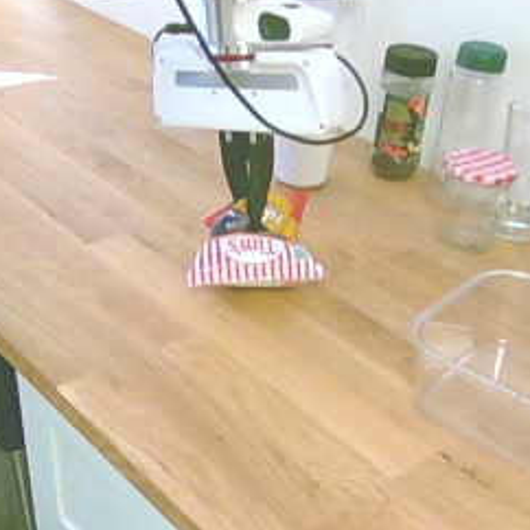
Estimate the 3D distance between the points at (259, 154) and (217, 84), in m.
0.075
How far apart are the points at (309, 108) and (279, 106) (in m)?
0.033
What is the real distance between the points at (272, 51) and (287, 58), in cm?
1.5
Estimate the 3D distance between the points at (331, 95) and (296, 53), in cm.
4.8
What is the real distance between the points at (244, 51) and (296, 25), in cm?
6.6
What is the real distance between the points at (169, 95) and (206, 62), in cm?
5.8
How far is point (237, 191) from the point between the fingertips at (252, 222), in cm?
3.6
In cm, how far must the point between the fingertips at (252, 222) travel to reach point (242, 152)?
7.1
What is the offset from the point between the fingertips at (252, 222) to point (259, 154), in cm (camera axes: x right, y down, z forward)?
0.9, -5.6, -5.1
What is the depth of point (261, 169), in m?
0.829
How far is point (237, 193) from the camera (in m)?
0.854
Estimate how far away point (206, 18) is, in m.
0.754
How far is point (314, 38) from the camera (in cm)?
74.6
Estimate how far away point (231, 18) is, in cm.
74.6
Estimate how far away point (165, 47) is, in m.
0.820
